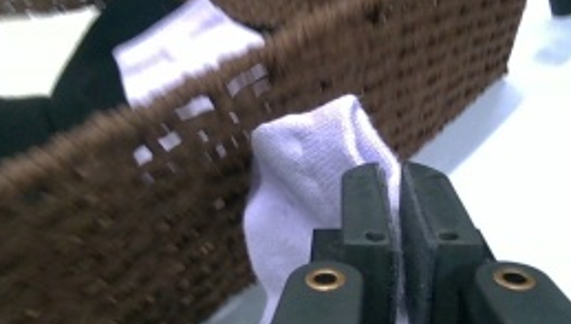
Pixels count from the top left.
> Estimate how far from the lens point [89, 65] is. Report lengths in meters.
Around 0.32 meters.
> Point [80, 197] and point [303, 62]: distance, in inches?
~3 inches
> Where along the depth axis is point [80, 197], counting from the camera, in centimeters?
About 13 centimeters.
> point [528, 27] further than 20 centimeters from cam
Yes
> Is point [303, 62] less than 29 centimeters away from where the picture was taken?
Yes
